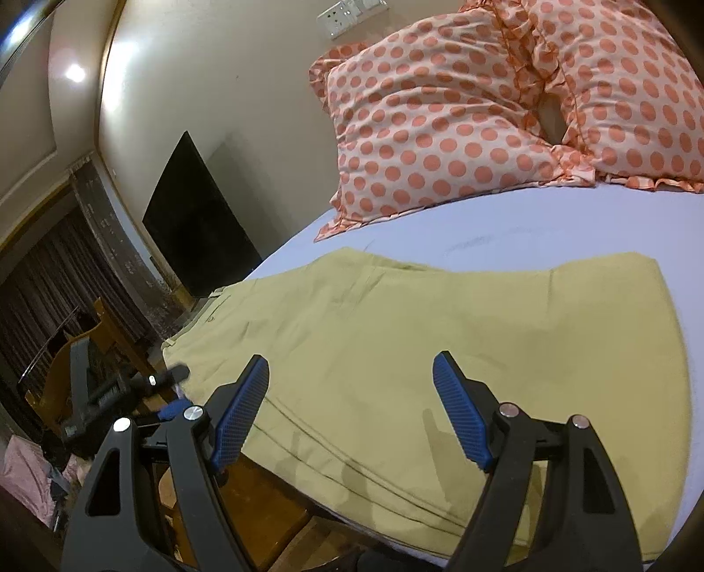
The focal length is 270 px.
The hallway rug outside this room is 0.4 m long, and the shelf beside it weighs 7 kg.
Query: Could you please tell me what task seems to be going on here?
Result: Arranging or folding fabric on a bed
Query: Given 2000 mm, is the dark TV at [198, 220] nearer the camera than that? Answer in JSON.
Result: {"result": true}
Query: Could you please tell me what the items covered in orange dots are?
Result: Pillows
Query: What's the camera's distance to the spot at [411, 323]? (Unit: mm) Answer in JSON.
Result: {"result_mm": 228}
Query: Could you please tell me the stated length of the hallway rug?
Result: 0.4 m
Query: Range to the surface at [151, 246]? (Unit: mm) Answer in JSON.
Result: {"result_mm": 2272}
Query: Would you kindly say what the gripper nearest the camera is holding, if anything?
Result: It is holding nothing, as its jaws are open and empty.
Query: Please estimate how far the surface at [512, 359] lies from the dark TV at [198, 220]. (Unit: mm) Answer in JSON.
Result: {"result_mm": 1120}
